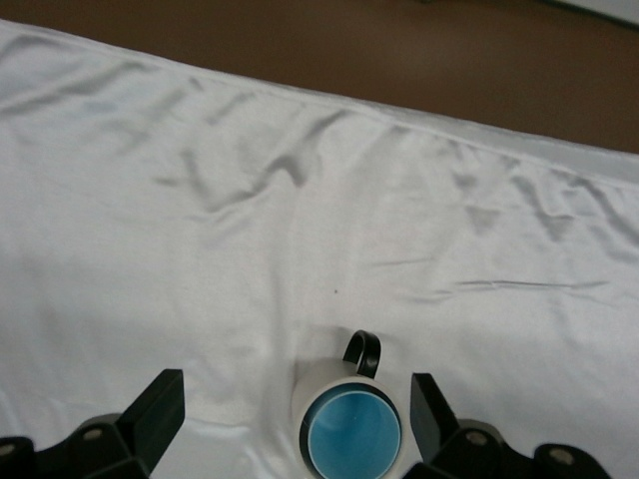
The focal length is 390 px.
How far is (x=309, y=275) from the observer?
39.7 centimetres

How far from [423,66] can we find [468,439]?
16.39 inches

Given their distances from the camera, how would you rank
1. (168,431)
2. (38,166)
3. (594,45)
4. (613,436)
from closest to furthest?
1. (168,431)
2. (38,166)
3. (613,436)
4. (594,45)

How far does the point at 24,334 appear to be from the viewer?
1.176ft

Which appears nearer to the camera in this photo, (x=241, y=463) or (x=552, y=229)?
(x=241, y=463)

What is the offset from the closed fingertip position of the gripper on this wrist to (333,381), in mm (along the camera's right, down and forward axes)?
(20, 49, 146)

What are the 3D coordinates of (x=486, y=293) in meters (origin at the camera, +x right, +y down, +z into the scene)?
(0.180, 0.055, 0.423)

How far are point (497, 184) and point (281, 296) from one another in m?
0.27

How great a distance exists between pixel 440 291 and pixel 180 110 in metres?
0.33

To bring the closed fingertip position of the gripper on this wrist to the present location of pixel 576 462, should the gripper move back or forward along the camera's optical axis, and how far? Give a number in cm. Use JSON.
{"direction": "back", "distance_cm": 7.2}

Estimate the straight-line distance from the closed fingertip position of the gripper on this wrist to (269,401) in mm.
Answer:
244

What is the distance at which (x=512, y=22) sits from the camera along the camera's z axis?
44.9cm

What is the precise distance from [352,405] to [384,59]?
36.0 cm

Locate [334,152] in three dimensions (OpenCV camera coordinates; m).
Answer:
(0.013, -0.096, 0.406)

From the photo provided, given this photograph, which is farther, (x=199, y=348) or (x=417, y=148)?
(x=417, y=148)

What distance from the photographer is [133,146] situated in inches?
14.96

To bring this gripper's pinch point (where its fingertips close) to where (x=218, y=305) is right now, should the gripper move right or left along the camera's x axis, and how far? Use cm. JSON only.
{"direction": "left", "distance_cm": 9.3}

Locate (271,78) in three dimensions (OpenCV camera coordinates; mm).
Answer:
(-54, -173, 403)

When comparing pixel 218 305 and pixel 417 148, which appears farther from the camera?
pixel 417 148

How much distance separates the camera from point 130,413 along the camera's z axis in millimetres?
117

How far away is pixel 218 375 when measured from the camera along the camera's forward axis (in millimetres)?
380

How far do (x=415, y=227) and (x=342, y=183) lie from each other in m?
0.09

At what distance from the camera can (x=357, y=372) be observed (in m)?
0.33

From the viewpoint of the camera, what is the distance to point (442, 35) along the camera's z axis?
1.426ft

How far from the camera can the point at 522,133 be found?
440 millimetres

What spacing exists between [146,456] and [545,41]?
1.816ft

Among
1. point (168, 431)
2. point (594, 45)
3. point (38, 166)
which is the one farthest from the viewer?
point (594, 45)
